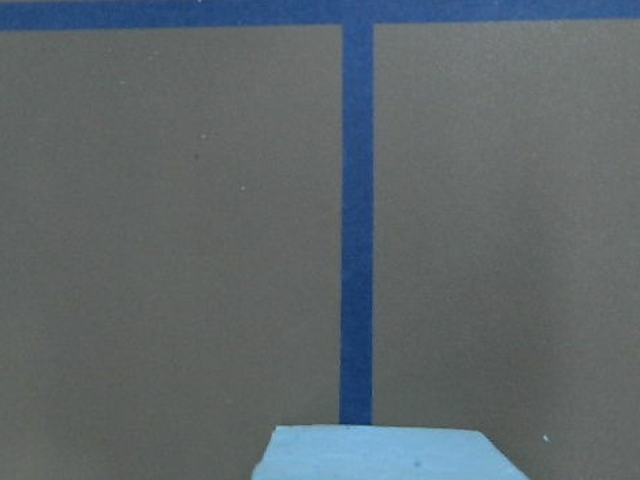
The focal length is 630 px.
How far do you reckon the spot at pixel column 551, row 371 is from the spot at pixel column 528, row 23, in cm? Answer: approximately 10.9 cm
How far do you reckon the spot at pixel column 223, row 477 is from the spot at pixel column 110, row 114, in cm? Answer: approximately 12.2 cm
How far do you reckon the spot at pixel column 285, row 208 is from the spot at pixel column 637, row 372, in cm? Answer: approximately 11.9 cm
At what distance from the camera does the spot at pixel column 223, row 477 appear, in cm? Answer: approximately 19.5 cm
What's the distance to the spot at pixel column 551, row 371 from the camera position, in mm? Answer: approximately 193 mm
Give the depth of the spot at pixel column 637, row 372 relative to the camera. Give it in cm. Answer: approximately 19.2 cm
